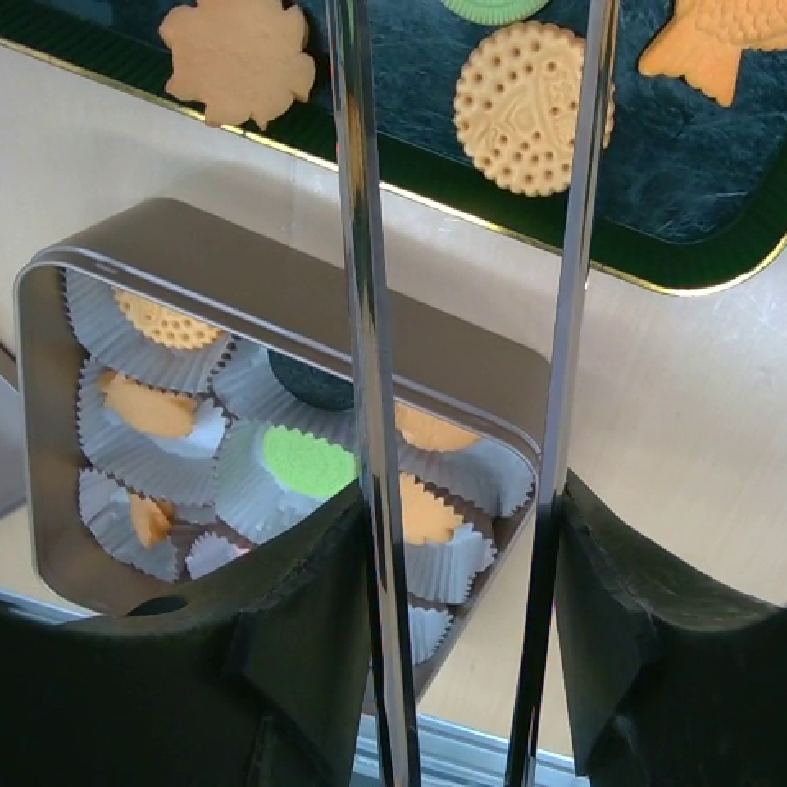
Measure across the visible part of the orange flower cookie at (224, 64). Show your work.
Real span: about 4.0 cm
Endpoints: (172, 64), (313, 64)
Span in the image = 313 - 172 = 141 px
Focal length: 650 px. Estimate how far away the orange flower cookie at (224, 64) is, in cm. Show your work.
Distance = focal length * real span / span in the image = 650 * 4.0 / 141 = 18.4 cm
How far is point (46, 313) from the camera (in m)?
0.226
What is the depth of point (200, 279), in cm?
20.7
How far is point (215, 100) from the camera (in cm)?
18.8
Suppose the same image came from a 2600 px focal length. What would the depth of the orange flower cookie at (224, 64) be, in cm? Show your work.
Distance = focal length * real span / span in the image = 2600 * 4.0 / 141 = 73.8 cm
